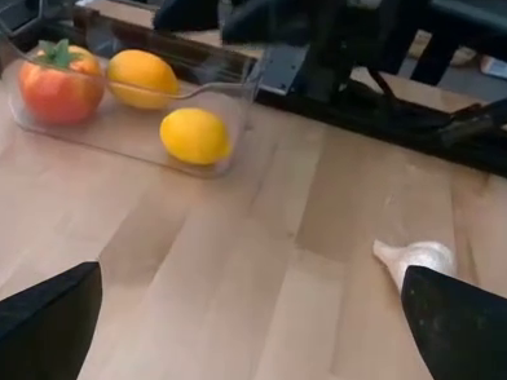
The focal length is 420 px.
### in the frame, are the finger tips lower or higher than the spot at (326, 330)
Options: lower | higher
higher

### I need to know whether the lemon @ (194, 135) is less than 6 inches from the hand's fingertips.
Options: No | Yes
No

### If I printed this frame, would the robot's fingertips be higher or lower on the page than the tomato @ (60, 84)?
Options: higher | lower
lower

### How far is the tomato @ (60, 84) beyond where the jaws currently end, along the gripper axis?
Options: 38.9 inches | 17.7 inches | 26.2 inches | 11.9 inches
11.9 inches

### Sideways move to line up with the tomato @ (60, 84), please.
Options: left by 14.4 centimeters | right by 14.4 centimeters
left by 14.4 centimeters

